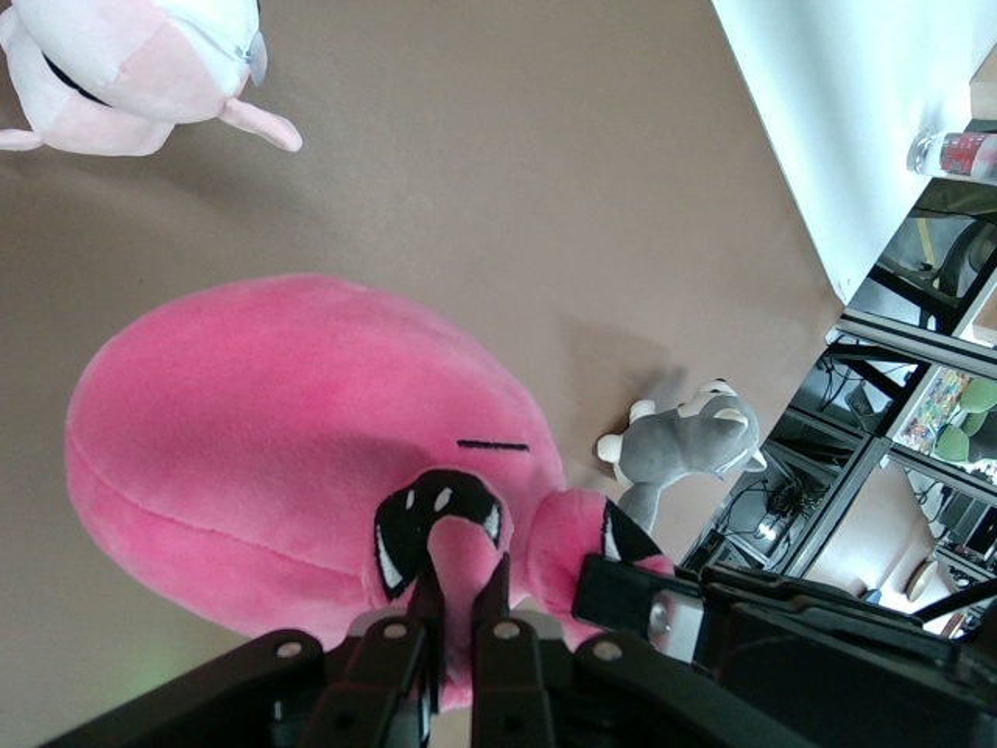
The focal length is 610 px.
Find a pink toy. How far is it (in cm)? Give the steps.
Location: (288, 440)
Opposite edges: (201, 613), (498, 364)
Size in the image = sqrt((498 - 201)**2 + (613 - 364)**2) = 388 px
Real size ~ 11.6 cm
Depth = focal length * real size / size in the image = 610 * 11.6 / 388 = 18.2 cm
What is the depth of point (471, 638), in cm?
12.8
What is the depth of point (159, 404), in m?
0.17
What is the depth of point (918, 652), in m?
0.19
